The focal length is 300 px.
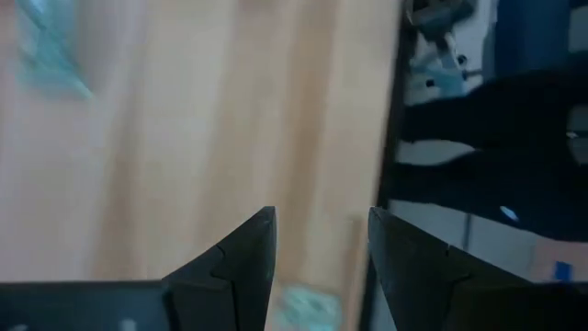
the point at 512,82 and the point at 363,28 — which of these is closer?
the point at 363,28

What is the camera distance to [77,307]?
3.5cm

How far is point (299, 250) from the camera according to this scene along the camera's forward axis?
0.685 ft

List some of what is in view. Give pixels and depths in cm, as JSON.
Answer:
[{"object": "lone sachet", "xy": [309, 308], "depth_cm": 21.2}]

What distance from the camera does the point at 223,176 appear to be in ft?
0.59

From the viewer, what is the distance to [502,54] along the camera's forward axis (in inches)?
40.80

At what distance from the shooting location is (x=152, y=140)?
15.8 cm

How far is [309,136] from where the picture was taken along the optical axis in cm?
21.0

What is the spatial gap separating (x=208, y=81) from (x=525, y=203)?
0.74m

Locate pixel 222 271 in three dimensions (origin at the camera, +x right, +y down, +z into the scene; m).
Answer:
(-0.015, 0.021, 0.062)

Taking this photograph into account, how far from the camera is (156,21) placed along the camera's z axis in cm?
15.7

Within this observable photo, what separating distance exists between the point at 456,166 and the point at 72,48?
0.89 m

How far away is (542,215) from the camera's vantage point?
622 millimetres

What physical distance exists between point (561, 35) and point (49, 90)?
1.54 meters

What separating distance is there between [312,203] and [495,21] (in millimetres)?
1231

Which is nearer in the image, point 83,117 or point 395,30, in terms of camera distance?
point 83,117

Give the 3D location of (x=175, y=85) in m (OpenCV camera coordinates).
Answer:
(-0.067, -0.045, 0.163)

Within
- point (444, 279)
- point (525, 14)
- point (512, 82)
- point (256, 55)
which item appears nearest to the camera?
point (444, 279)
